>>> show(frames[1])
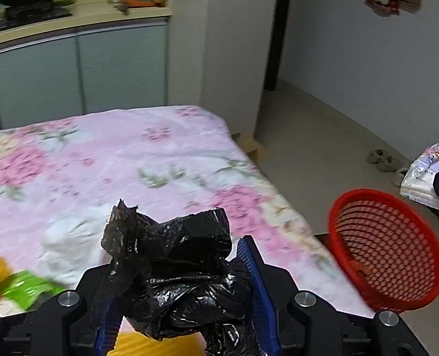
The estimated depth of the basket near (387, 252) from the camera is 43.4 centimetres.
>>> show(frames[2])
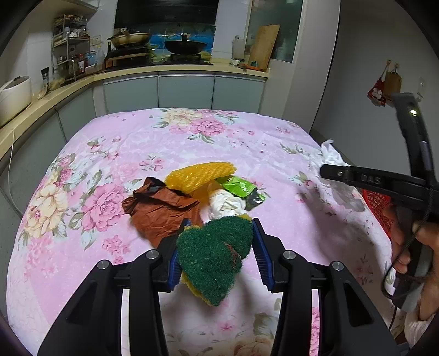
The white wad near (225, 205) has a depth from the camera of 19.3 centimetres.
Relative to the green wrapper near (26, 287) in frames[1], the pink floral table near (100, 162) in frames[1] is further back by 17.5 centimetres.
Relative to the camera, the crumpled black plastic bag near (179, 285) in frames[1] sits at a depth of 9.0 centimetres.
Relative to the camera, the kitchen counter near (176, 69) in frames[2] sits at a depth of 83.9 centimetres.
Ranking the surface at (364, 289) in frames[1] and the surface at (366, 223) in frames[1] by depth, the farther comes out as the surface at (366, 223) in frames[1].
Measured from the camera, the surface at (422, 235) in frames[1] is 37.4 centimetres away.
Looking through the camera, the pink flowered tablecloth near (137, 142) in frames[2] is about 29.3 centimetres away.
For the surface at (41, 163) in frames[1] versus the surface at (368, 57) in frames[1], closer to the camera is the surface at (41, 163) in frames[1].
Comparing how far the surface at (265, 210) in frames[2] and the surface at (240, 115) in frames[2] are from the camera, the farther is the surface at (240, 115) in frames[2].
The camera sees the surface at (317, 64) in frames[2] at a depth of 72.8 centimetres.
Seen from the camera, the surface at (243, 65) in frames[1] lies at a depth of 107.3 centimetres.
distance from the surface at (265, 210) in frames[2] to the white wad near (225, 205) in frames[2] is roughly 6.2 centimetres
